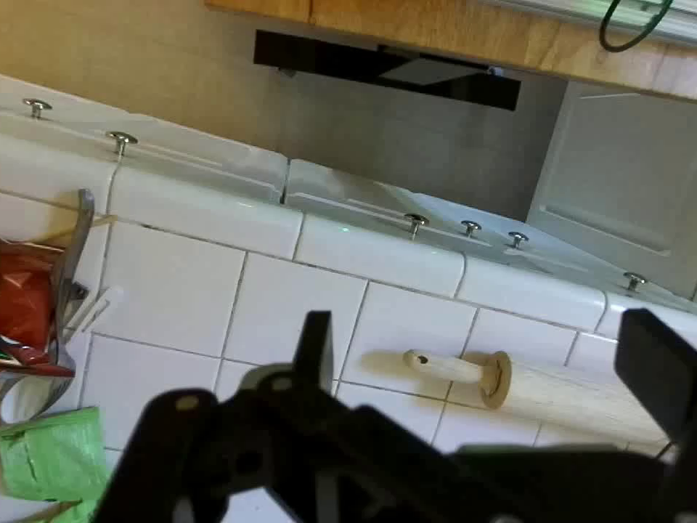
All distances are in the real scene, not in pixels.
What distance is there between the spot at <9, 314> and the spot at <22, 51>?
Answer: ~1116 millimeters
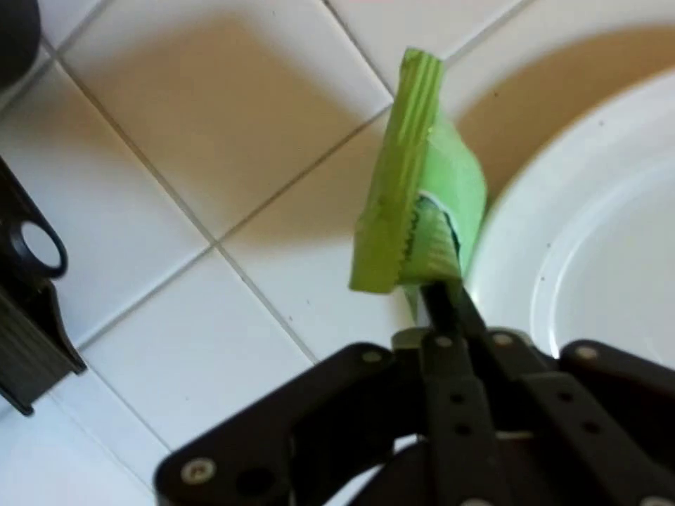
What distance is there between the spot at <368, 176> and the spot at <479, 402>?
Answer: ~156 millimeters
